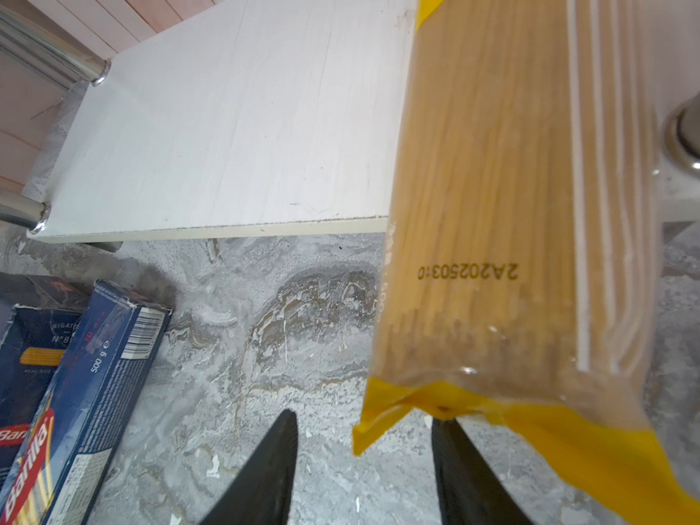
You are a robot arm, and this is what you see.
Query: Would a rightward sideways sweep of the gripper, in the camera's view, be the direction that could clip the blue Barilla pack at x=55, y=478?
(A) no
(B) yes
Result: (A)
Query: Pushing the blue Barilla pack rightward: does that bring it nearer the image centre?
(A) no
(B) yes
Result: (B)
